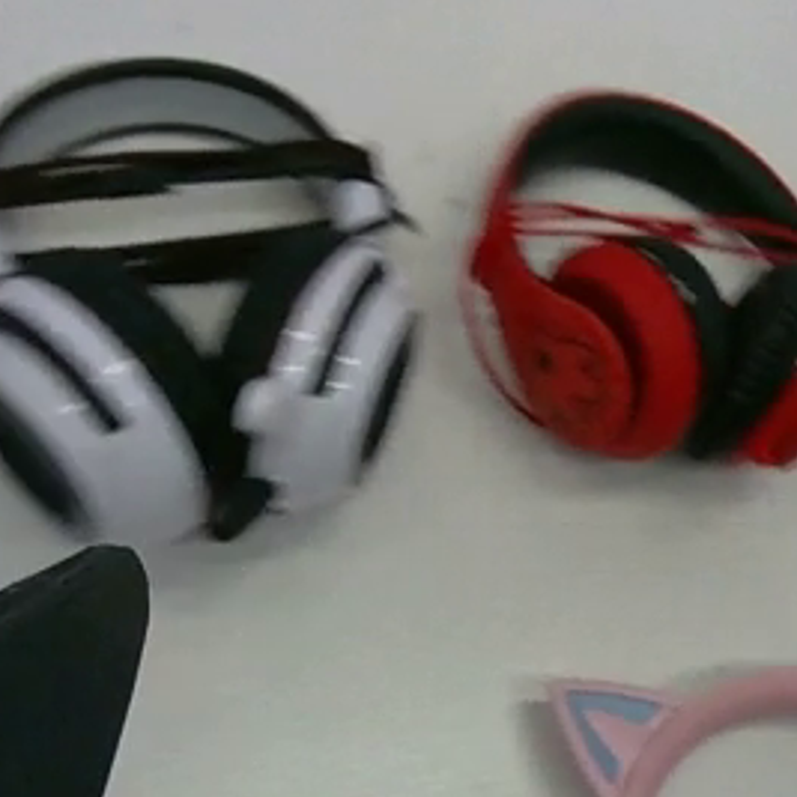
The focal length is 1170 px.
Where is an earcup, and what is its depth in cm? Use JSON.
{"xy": [610, 279], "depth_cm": 42.1}
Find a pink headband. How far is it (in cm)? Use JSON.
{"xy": [631, 738], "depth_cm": 41.9}
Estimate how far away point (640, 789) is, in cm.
41.1
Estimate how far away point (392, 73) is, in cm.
53.2
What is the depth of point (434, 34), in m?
0.549
